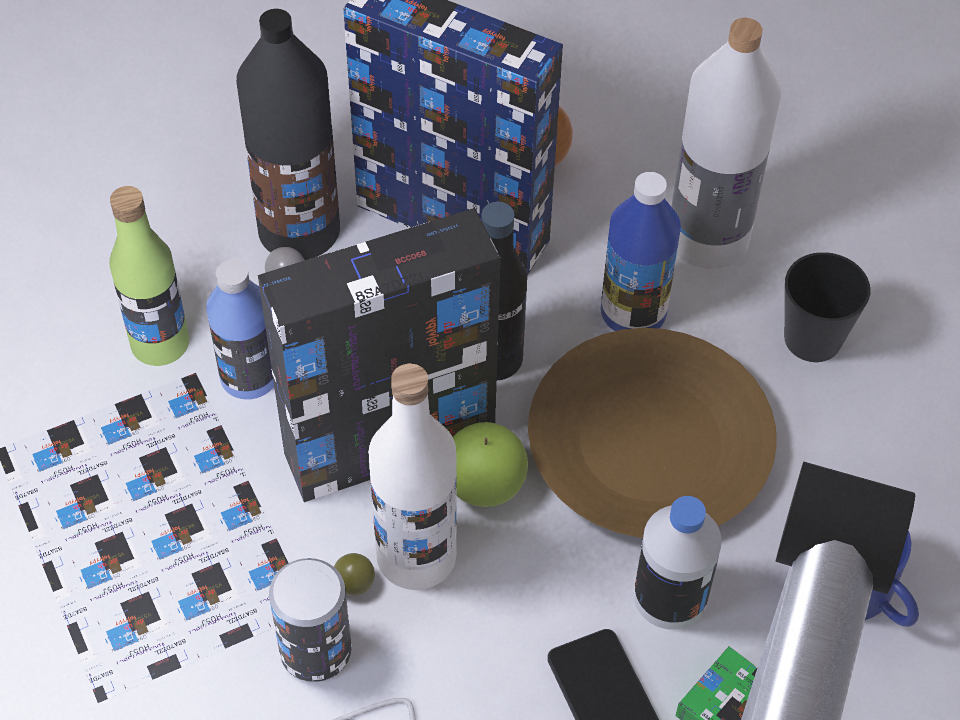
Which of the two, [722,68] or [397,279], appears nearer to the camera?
[397,279]

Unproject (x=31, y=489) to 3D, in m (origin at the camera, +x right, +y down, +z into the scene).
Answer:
(-0.435, 0.125, 1.787)

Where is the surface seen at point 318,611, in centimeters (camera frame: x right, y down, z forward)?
(-13.9, 21.6, 158.3)

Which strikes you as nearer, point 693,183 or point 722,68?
point 722,68

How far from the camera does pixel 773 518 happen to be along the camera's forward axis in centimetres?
177.8

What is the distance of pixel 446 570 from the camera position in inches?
68.01

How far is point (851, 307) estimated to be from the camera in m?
1.86

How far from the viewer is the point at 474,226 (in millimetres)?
1601

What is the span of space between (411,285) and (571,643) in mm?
376

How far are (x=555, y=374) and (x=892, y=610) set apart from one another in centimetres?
40.1

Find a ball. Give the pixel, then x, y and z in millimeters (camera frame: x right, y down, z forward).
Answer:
[356,573], at (-114, 197, 1698)

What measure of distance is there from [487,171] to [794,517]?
0.85 meters

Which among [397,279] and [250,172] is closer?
[397,279]

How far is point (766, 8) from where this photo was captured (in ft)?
7.09

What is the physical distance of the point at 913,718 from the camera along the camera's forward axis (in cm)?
166.4

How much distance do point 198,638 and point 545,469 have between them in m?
0.36

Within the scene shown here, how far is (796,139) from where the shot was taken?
6.722 ft

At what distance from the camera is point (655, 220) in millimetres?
1764
